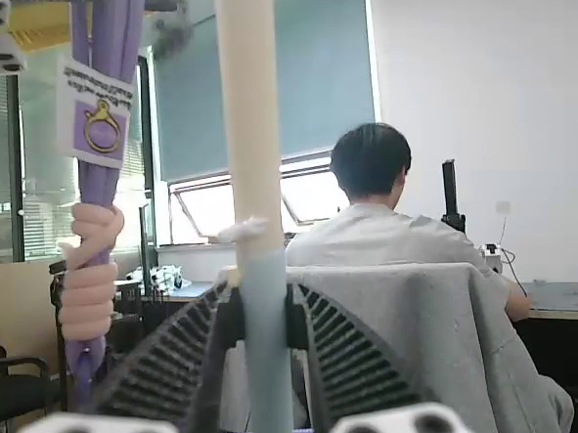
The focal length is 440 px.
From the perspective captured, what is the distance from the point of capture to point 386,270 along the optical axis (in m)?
0.689

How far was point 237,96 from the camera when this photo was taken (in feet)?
0.366

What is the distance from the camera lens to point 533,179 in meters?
1.992

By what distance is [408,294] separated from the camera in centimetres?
65.9

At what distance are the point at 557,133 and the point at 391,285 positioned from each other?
1.709 metres

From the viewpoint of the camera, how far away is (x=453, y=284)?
63.8 cm

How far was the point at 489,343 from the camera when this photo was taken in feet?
2.031

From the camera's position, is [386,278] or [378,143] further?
[378,143]

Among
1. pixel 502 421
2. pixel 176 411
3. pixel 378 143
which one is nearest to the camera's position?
pixel 176 411

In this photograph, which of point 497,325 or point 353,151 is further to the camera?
point 353,151

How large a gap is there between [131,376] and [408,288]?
0.612 m

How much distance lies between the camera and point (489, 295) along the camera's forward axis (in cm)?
63.7

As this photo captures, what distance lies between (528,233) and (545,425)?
5.325 ft

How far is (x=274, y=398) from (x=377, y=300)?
0.569 m

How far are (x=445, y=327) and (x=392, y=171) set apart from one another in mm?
425

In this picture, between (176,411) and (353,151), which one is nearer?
(176,411)

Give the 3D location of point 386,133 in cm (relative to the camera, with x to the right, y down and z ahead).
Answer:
(21.7, -18.5, 97.0)

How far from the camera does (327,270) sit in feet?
2.483

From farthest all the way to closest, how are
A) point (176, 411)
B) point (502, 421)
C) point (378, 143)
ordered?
point (378, 143) > point (502, 421) > point (176, 411)

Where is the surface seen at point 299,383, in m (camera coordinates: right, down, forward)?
(0.018, 0.282, 0.743)

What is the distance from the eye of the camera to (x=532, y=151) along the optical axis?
1.996 meters

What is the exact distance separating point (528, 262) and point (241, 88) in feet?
7.260

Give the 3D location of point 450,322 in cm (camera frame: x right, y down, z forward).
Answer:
(23.2, 15.2, 62.5)
